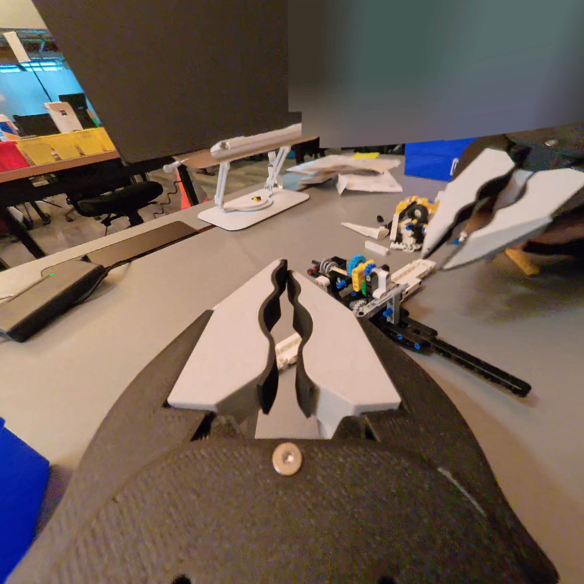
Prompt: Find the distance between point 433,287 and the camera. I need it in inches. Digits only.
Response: 11.1

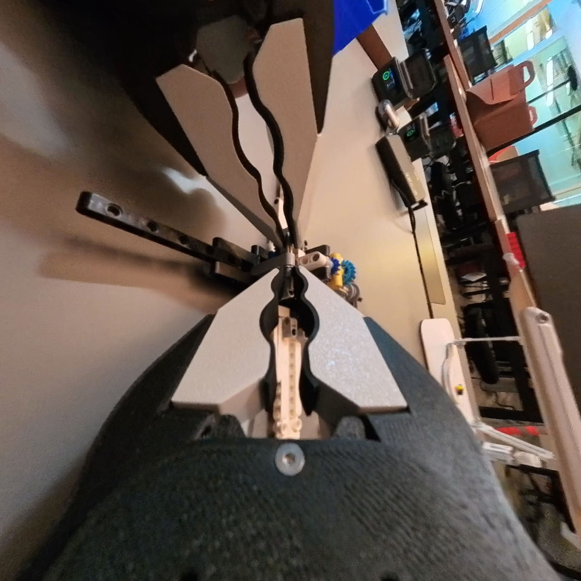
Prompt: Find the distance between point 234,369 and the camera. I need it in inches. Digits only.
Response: 2.9

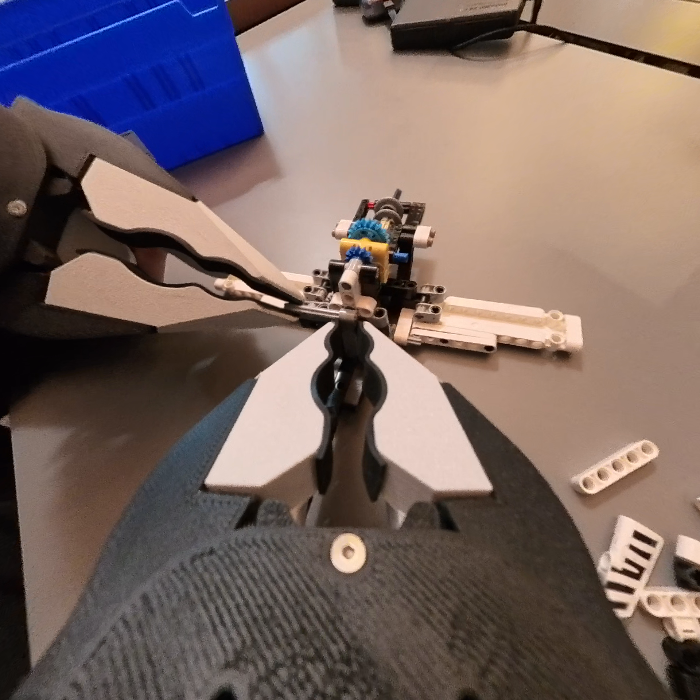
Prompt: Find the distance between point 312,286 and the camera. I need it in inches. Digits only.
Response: 7.7

